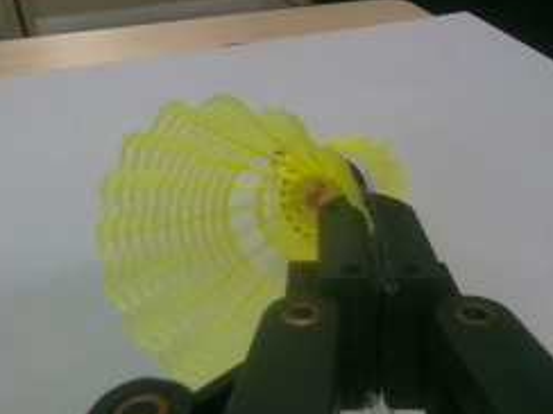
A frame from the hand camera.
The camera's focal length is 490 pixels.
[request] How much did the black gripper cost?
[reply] The photo doesn't show its price, so I can't tell.
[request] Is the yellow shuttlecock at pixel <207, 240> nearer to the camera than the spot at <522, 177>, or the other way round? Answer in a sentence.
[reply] The yellow shuttlecock at pixel <207, 240> is nearer the lens.
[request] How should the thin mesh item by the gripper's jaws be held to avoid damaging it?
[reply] Grip it gently, preferably by its firm base, so the flexible mesh isn't crushed or bent.
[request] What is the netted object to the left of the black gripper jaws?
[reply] A yellow shuttlecock
